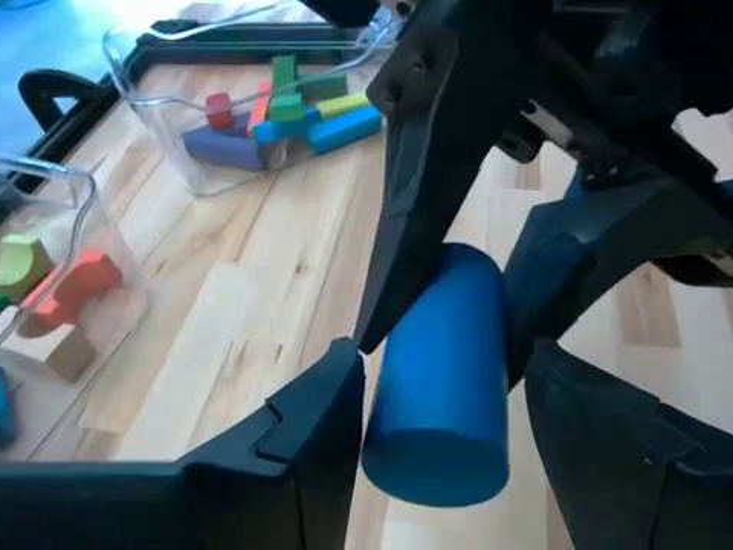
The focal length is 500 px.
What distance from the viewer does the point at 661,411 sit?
0.069 meters

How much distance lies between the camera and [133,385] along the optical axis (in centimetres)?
34.8

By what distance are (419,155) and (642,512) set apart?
8.9cm

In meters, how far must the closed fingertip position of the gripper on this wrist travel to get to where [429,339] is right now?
0.006

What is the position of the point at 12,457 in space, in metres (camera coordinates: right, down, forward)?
(-0.224, 0.116, 0.324)

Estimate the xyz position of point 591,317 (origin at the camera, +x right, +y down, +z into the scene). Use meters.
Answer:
(0.158, 0.030, 0.337)

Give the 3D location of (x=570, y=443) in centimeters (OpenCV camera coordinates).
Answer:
(3.4, 2.8, 8.1)

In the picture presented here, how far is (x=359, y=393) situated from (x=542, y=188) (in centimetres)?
38.1

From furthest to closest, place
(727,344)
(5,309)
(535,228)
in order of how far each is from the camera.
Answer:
(5,309)
(727,344)
(535,228)

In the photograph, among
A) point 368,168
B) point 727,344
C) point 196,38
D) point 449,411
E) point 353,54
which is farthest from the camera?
point 196,38

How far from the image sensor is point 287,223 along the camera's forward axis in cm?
43.7

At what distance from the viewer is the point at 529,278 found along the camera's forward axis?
142 millimetres

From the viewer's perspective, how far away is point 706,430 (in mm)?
63

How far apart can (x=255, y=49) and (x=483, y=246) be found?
418mm

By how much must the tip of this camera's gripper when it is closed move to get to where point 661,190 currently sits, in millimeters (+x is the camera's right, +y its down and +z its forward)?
(59, -42, 13)

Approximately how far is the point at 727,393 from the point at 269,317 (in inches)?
12.17

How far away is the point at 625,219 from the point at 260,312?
29.4cm

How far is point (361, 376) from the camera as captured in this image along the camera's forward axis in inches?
3.61

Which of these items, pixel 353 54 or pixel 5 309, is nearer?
pixel 5 309

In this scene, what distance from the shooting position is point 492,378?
0.339 feet

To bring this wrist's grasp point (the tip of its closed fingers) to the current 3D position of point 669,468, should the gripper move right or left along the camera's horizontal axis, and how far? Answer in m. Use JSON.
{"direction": "right", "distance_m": 0.019}

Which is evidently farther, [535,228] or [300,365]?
[300,365]

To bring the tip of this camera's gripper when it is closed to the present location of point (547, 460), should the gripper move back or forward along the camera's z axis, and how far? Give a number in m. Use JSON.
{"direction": "back", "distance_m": 0.018}

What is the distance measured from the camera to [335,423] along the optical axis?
0.251 ft

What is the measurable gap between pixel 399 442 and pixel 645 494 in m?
0.045

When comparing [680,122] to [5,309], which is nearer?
[5,309]

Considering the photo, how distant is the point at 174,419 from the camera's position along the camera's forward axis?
0.328 metres
